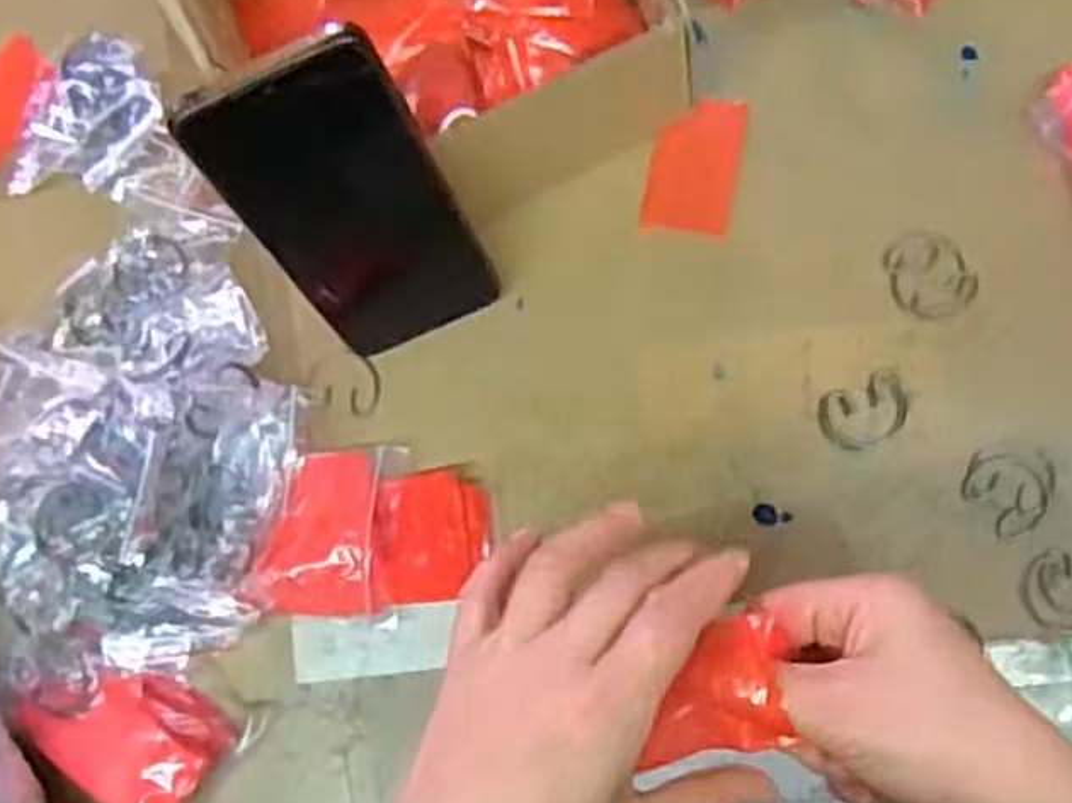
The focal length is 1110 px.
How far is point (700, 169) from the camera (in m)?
0.517
